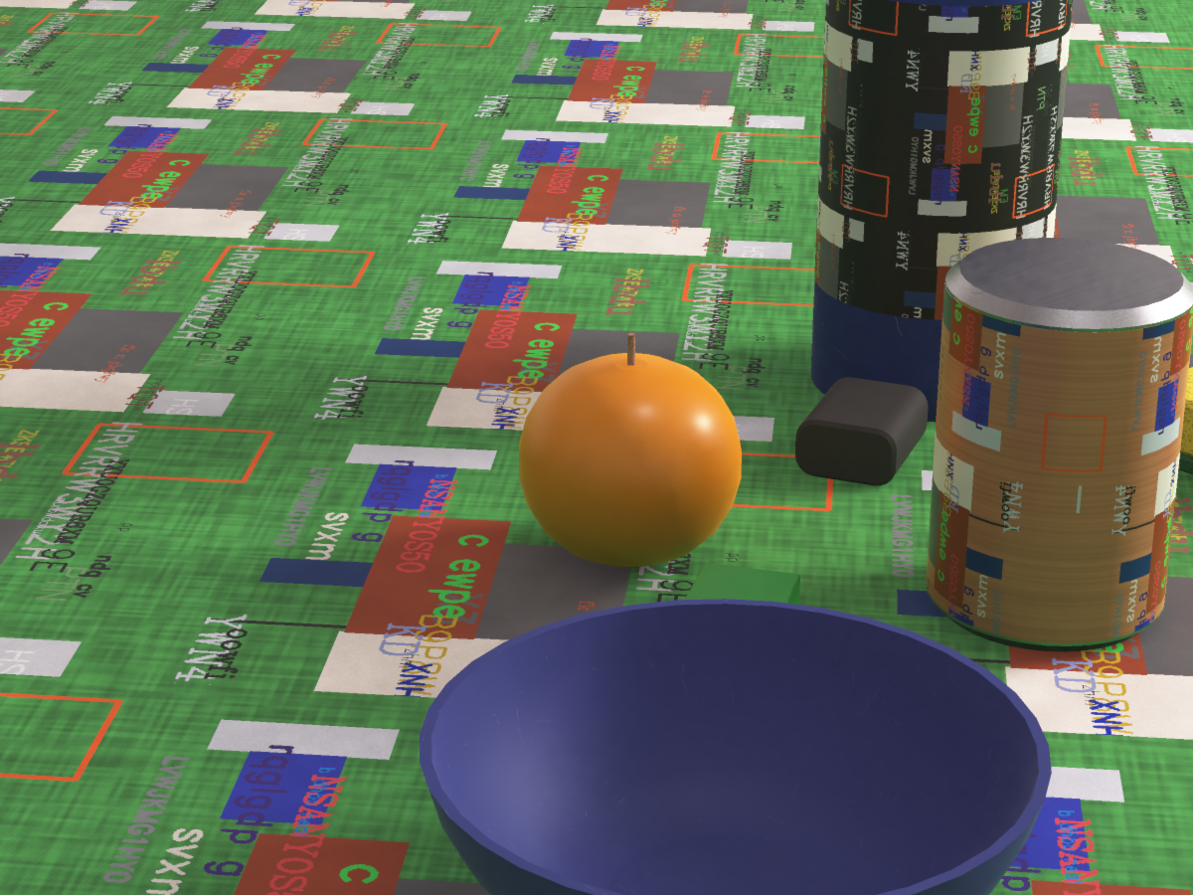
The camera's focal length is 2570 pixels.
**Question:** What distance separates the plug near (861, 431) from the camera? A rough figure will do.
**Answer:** about 35 inches

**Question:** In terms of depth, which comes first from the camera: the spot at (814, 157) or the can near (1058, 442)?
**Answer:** the can near (1058, 442)

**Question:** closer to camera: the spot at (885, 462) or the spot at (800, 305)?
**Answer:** the spot at (885, 462)

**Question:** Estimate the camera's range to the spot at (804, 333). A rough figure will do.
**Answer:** about 41 inches

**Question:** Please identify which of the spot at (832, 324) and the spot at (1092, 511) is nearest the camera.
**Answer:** the spot at (1092, 511)

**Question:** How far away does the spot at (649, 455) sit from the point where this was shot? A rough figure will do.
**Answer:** about 31 inches

